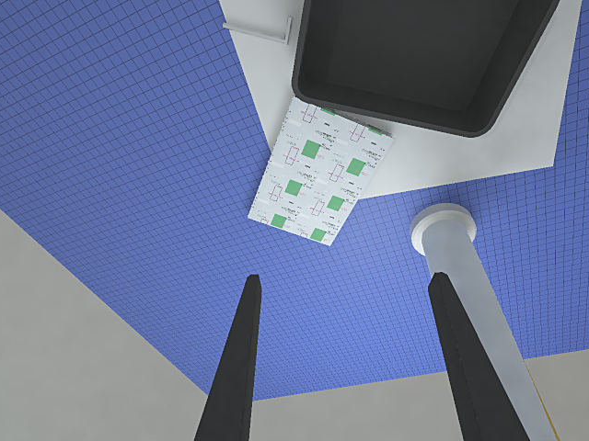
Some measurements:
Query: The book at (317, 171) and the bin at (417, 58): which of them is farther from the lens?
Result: The book
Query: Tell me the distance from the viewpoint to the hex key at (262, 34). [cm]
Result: Around 38.5 cm
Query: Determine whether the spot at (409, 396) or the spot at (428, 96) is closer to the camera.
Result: The spot at (428, 96)
